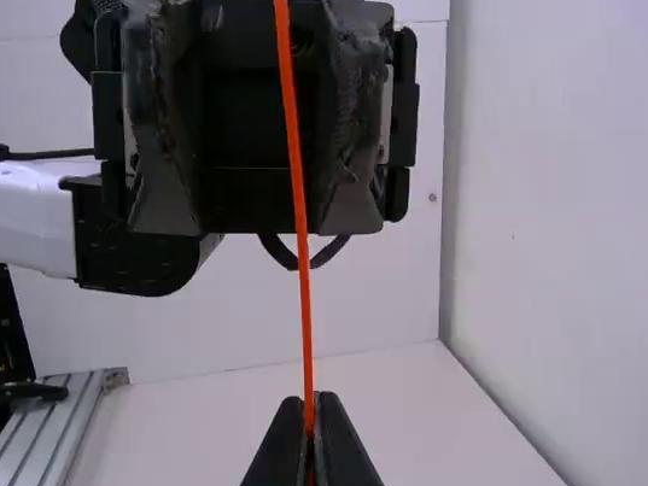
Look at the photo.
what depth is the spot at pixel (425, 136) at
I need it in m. In camera coordinates, the spot at pixel (425, 136) has a depth of 0.843 m.
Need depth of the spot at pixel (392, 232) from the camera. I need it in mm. The camera is separated from the spot at pixel (392, 232) by 884 mm.
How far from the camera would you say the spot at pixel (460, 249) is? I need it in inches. The z-distance from the camera to the spot at pixel (460, 249) is 35.1 in.
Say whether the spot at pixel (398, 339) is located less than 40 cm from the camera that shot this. Nope.
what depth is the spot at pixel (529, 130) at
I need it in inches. In this image, the depth of the spot at pixel (529, 130) is roughly 26.1 in.
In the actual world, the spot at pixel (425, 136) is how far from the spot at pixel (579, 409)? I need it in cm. distance from the spot at pixel (425, 136) to the spot at pixel (579, 409) is roughly 48.7 cm
